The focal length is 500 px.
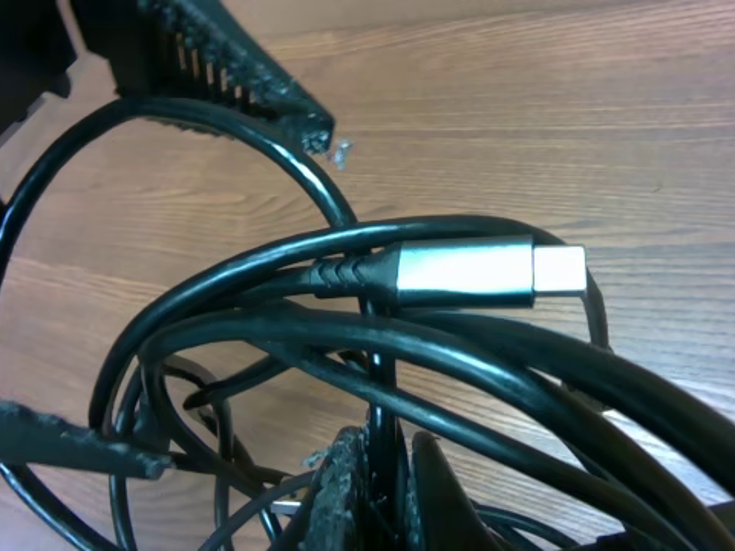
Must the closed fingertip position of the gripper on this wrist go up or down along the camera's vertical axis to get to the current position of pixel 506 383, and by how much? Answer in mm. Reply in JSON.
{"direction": "up", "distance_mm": 18}

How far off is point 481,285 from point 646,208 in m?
0.371

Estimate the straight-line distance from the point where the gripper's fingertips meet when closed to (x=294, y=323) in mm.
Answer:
33

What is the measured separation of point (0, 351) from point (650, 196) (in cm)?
72.0

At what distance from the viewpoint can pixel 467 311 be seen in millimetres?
81

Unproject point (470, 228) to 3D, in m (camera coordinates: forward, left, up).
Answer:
(0.080, -0.017, 0.008)

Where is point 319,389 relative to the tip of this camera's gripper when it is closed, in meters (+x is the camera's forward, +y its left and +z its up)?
(0.333, 0.047, -0.063)

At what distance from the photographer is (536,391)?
72mm

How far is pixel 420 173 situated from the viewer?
19.04 inches

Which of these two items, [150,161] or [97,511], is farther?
[150,161]

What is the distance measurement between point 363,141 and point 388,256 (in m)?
0.472

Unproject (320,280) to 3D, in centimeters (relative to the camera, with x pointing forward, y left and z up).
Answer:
(8.6, 0.8, -0.1)

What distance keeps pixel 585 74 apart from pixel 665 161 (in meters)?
0.125

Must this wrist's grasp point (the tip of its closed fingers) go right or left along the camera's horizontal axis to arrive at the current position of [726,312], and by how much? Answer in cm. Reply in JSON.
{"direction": "right", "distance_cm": 24.3}

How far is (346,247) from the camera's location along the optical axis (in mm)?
85

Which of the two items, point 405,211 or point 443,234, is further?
point 405,211

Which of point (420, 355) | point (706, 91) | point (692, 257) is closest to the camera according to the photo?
point (420, 355)

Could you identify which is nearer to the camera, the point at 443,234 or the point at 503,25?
the point at 443,234

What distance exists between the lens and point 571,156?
1.399 ft

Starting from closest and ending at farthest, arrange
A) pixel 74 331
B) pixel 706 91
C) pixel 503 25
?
pixel 706 91
pixel 503 25
pixel 74 331

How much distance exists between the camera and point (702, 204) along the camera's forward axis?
0.364 metres

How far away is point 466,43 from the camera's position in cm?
53.7

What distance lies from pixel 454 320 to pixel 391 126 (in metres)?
0.477

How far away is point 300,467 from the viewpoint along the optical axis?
1.326ft

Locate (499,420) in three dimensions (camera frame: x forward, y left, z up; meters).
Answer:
(0.358, -0.098, -0.106)

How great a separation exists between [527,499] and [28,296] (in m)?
0.629

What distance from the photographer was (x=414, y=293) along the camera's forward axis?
80 millimetres
